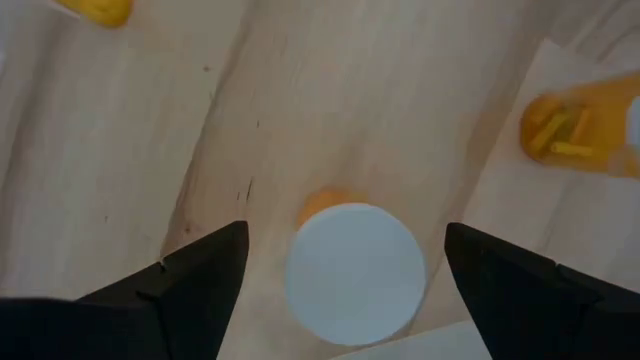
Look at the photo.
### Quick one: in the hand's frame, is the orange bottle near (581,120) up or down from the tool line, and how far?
35 mm up

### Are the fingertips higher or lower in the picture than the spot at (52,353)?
higher

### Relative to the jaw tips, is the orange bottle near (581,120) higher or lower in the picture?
higher

